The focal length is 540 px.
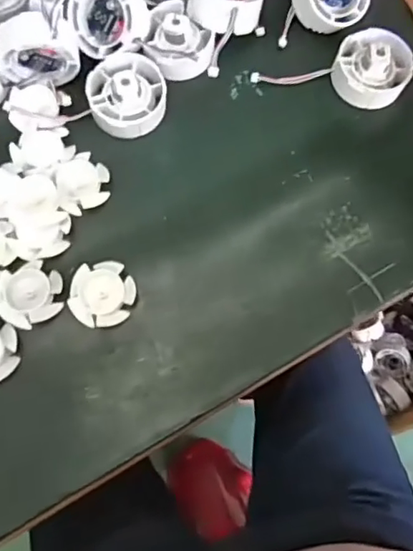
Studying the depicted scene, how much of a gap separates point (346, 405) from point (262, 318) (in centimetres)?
26.2

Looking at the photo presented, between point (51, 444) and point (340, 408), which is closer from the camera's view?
point (51, 444)

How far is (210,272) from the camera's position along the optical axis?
358mm

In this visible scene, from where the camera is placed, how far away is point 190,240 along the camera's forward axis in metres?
0.360

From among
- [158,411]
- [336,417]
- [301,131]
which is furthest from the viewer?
[336,417]

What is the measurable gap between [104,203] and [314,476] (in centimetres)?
35.6

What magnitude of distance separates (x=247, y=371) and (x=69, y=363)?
112 millimetres

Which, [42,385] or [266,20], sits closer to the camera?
[42,385]

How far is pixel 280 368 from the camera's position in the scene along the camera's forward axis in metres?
0.352

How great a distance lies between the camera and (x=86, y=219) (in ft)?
1.212

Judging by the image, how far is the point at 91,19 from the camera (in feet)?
1.207

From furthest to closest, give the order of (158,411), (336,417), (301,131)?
(336,417), (301,131), (158,411)

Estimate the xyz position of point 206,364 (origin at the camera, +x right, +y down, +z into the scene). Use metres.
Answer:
(0.000, 0.055, 0.349)

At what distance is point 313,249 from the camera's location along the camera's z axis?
1.191 ft

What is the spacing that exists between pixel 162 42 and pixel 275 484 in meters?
0.432

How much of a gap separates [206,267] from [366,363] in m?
0.624

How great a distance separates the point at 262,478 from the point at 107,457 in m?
0.271

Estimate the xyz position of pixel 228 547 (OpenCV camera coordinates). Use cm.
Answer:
(2.1, 25.2, 53.6)

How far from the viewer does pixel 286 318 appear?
35.6cm

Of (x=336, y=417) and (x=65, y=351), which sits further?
(x=336, y=417)

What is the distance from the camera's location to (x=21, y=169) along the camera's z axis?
360 mm

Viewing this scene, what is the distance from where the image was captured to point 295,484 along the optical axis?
560mm

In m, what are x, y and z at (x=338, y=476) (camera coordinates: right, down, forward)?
(0.129, 0.195, 0.554)
